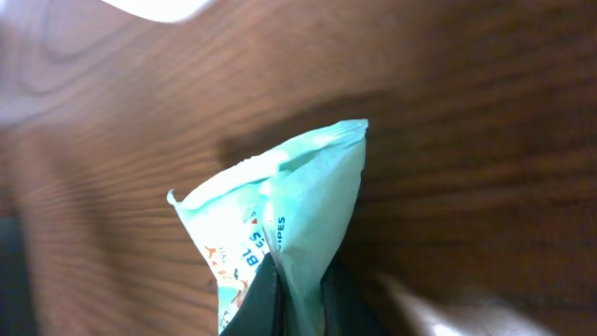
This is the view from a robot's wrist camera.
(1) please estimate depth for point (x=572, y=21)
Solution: Point (x=572, y=21) lies at roughly 2.7 in from the camera.
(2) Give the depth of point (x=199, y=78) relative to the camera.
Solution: The distance from the camera to point (x=199, y=78) is 5.8 in.
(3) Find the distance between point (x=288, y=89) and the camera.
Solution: The estimated depth of point (x=288, y=89) from the camera is 4.6 in.
